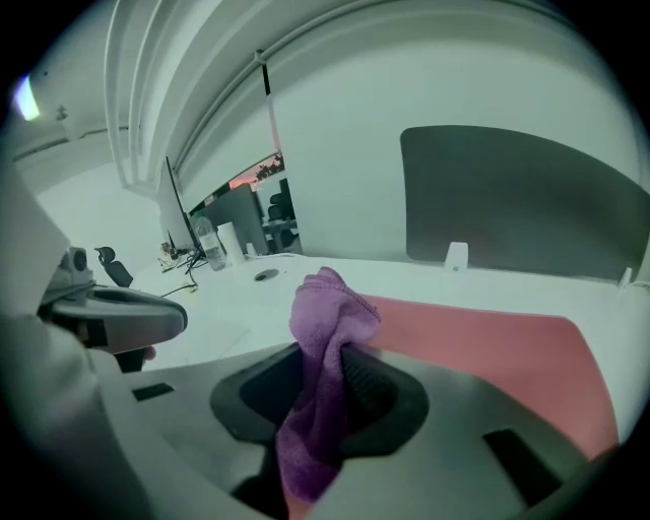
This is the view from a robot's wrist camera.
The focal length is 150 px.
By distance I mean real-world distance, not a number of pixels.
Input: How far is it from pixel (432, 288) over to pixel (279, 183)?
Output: 29.7 inches
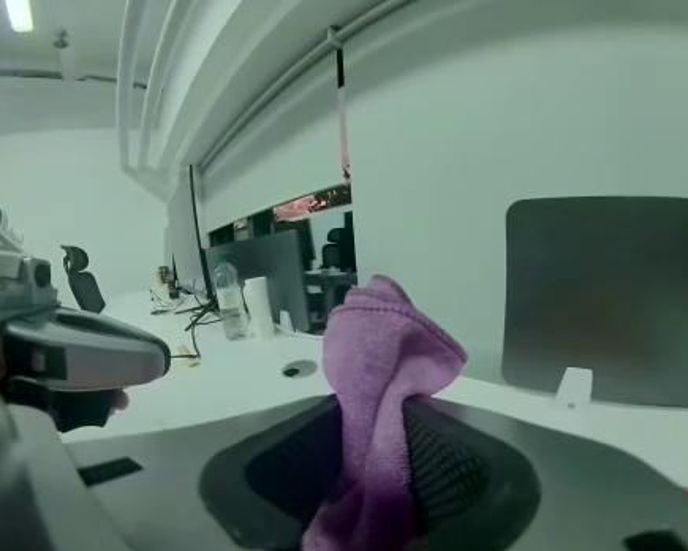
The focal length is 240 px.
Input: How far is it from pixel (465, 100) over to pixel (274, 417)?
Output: 26.6 inches
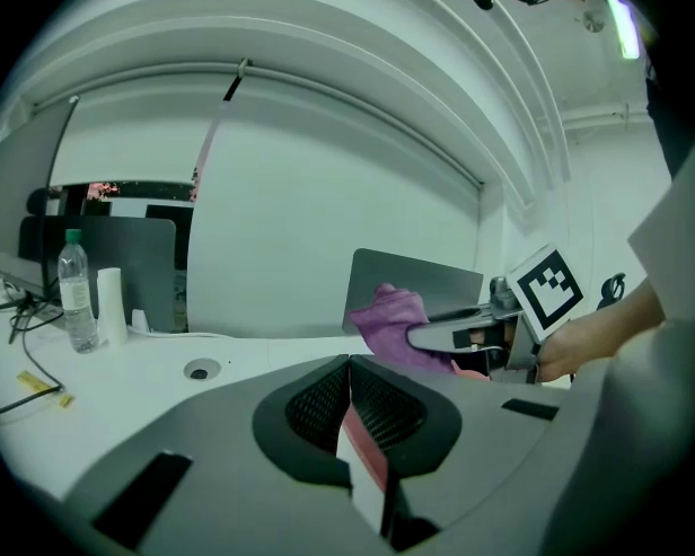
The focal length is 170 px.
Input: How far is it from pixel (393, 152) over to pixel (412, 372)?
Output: 37.9 inches
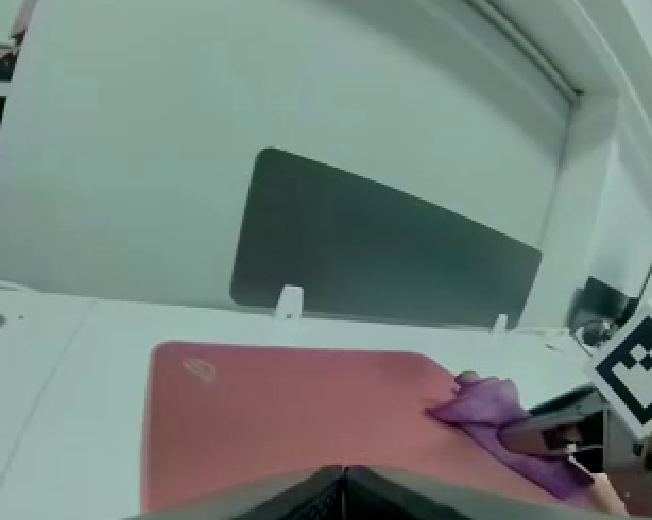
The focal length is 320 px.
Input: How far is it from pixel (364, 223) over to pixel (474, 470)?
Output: 15.7 inches
